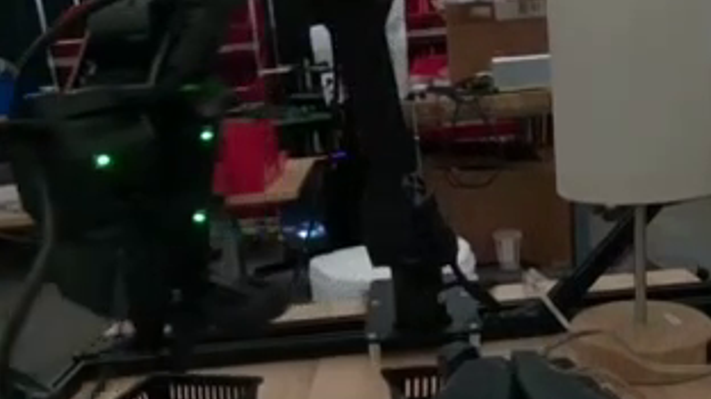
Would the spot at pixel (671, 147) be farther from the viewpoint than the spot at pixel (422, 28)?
No.
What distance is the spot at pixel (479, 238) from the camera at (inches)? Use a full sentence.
The spot at pixel (479, 238) sits 101 in from the camera.
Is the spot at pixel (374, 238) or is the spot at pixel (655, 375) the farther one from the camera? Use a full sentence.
Of the two, the spot at pixel (374, 238) and the spot at pixel (655, 375), the farther is the spot at pixel (374, 238).
